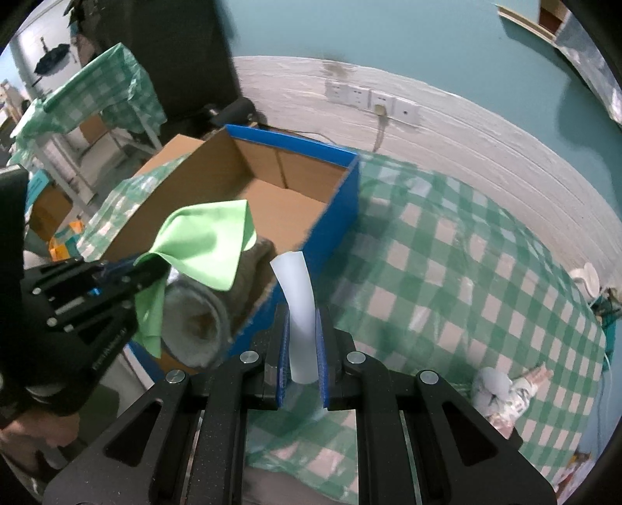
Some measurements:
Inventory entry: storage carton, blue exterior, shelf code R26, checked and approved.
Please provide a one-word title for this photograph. Gripping
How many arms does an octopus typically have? Eight arms
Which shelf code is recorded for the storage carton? R26
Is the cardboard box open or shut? Open
Estimate depth: the green cloth at 206,245. No need to be exact. Reply in plain English. Its depth is about 20 cm.
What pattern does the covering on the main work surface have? A checked pattern
